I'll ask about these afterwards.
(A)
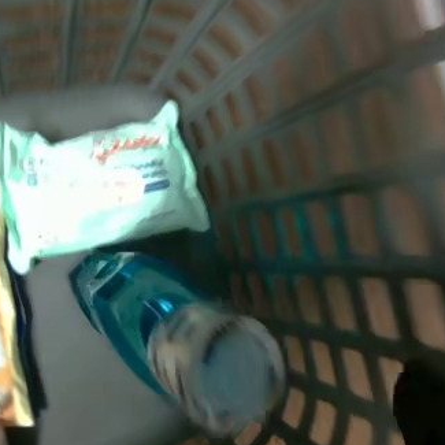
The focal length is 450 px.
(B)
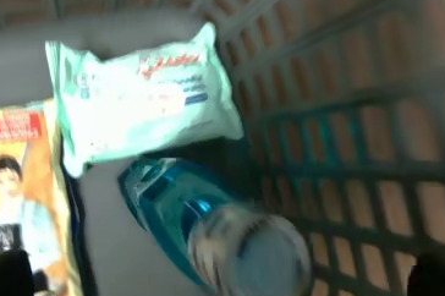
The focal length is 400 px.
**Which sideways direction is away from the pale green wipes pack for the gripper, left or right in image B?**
Right.

